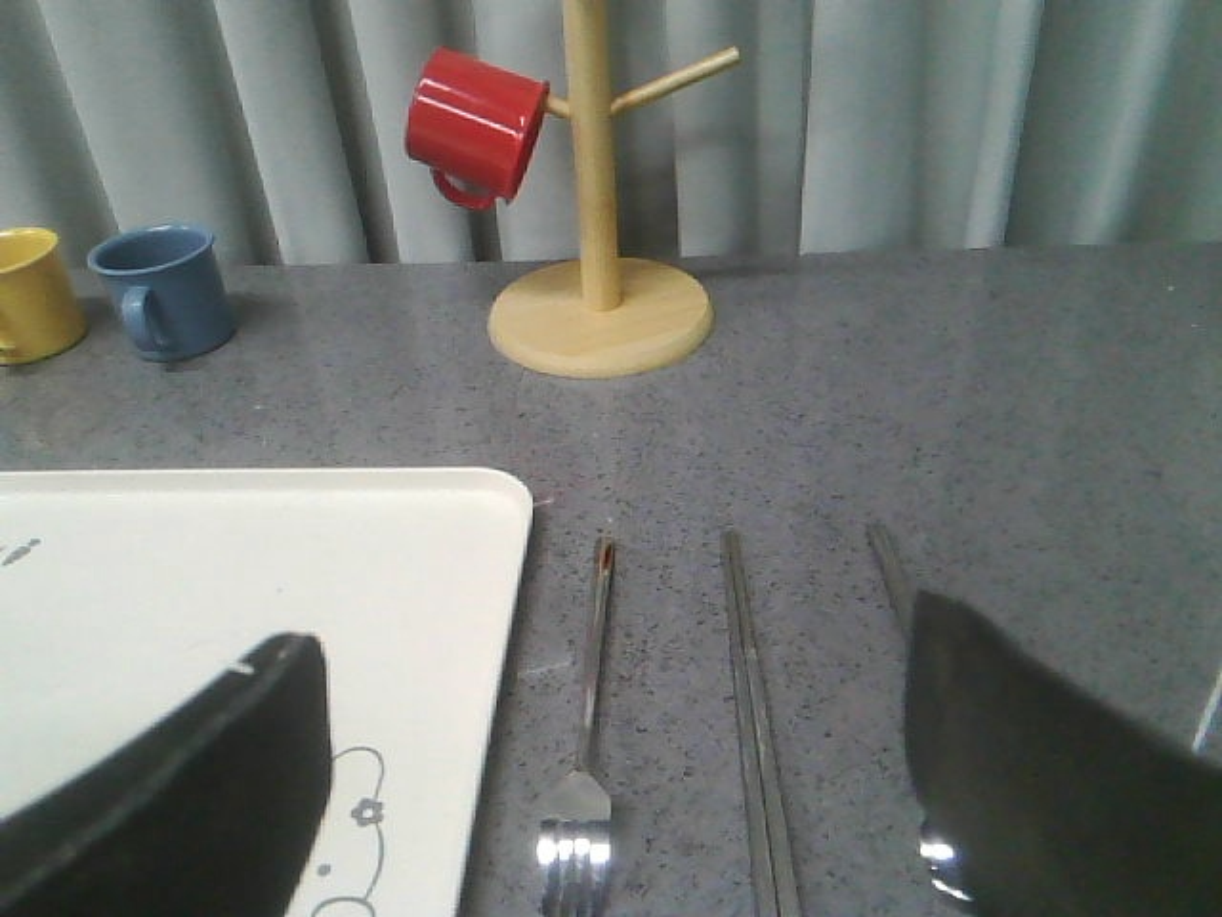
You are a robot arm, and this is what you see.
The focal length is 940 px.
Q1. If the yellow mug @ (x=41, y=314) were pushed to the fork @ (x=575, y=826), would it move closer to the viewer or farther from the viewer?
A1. closer

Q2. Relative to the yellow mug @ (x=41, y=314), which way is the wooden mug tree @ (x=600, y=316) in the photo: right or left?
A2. right

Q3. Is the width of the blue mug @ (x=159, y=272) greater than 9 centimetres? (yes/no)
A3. no

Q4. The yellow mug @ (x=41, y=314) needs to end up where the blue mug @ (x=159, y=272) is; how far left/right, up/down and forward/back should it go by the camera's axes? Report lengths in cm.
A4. 9.3 centimetres right, then 2.1 centimetres up, then 3.6 centimetres back

